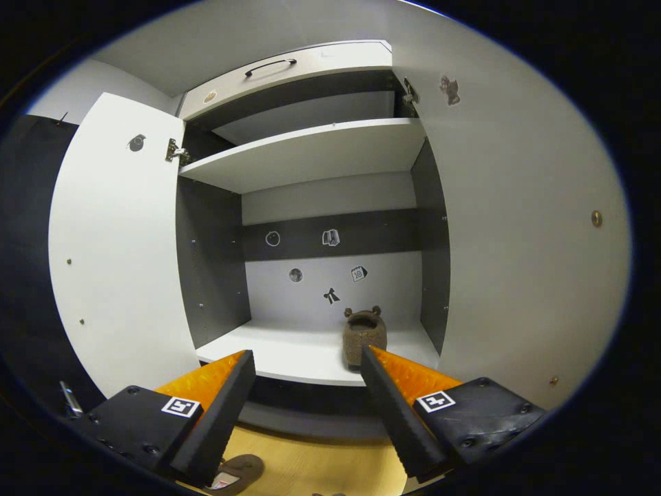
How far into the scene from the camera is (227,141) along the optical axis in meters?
0.546

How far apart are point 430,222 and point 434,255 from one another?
79 mm

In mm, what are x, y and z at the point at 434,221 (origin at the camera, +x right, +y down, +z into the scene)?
(210, -61, 405)

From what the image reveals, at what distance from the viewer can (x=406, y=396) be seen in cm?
7.8

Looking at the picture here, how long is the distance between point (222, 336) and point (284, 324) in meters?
0.177

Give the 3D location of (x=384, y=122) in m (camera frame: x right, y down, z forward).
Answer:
(0.100, -0.243, 0.312)

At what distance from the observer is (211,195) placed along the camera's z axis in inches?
19.29

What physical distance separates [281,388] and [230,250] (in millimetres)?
458

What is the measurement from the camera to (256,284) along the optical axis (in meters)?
0.613

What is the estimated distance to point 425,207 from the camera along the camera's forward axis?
0.460 metres

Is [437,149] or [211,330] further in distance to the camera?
[211,330]

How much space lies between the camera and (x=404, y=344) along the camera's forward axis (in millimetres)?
410

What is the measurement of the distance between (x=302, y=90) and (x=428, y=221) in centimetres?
43.1

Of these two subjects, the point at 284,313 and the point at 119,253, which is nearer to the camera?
the point at 119,253

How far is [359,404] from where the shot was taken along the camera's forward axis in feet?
1.306

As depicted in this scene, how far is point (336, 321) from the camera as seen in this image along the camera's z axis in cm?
56.8

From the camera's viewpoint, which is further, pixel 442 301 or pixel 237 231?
pixel 237 231
